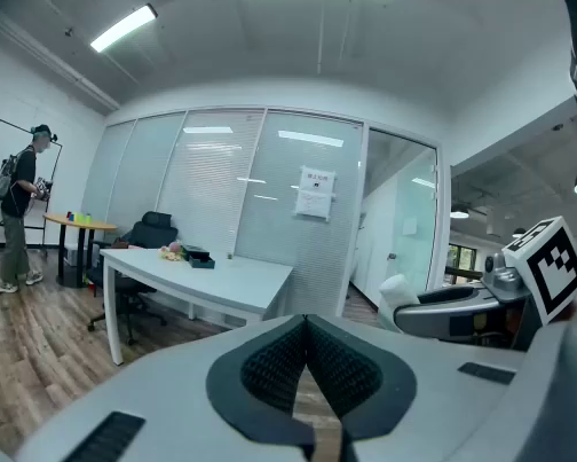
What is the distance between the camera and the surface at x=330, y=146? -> 1683 millimeters
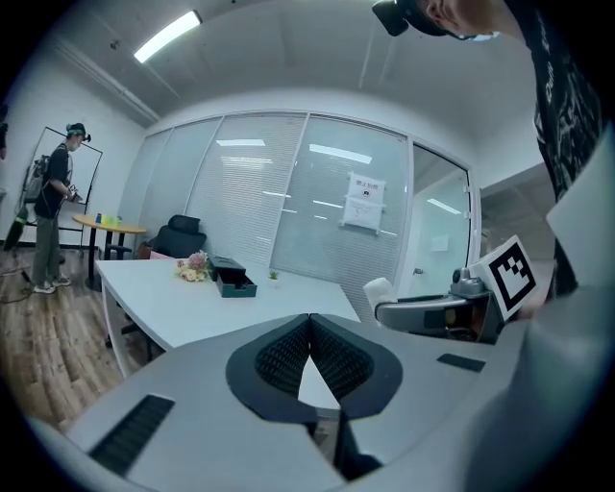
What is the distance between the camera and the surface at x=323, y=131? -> 1266 millimeters
